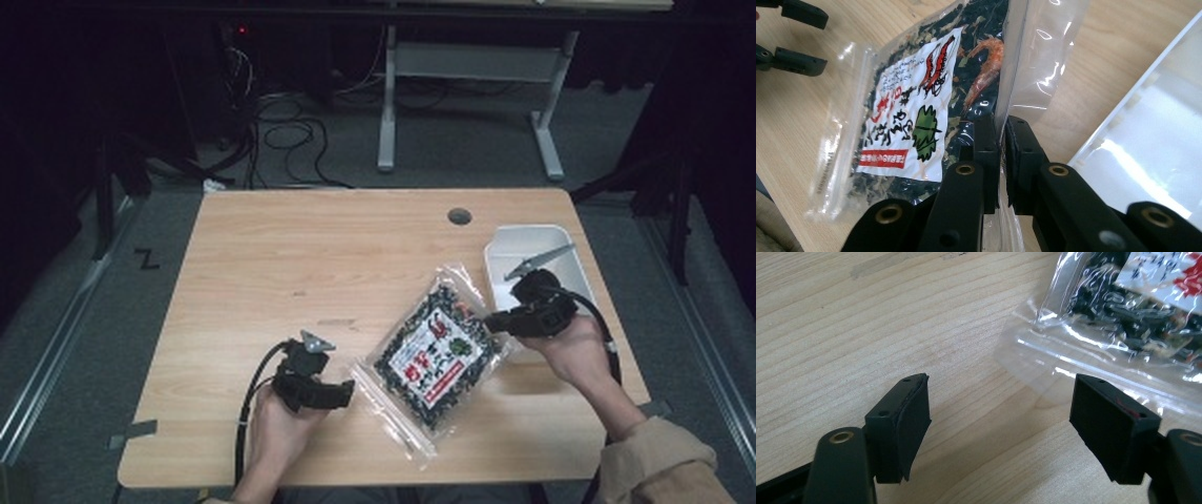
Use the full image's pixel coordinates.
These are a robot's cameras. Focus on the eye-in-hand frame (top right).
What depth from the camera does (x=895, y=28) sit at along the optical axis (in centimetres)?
26.8

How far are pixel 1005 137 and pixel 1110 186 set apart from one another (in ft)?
0.456

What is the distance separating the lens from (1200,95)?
0.613 ft

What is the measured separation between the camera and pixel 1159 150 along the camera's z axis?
19.0cm

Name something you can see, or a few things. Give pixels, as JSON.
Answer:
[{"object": "plastic bag", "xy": [1040, 48]}]

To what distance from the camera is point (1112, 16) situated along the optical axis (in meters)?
0.230

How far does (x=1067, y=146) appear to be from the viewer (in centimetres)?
20.4

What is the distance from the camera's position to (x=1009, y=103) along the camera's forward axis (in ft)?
0.345

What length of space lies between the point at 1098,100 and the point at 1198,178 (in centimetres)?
9.7

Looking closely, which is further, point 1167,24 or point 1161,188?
point 1167,24

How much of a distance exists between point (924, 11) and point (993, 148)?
0.804ft

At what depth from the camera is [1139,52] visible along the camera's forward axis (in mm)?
216

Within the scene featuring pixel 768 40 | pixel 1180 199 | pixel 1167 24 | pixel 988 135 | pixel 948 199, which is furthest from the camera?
pixel 768 40

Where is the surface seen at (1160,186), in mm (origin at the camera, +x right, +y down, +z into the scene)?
(148, 49, 185)

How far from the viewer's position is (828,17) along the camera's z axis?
0.857 feet

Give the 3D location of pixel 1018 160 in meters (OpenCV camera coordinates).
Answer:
(0.014, 0.012, 0.078)

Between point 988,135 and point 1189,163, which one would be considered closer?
point 988,135

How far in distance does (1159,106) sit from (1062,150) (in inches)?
3.58
